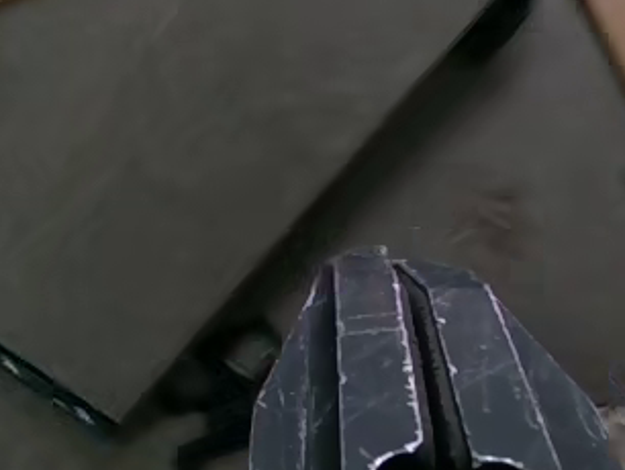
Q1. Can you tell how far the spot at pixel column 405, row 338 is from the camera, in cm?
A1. Close to 7.4 cm.

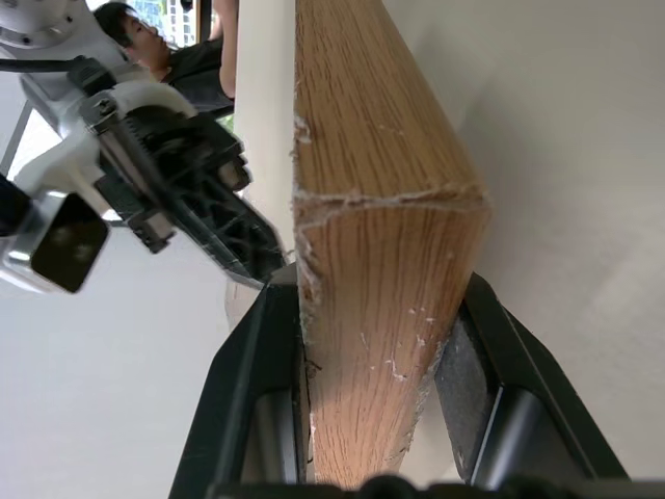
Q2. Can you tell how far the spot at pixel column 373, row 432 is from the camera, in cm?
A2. Close to 10.4 cm.

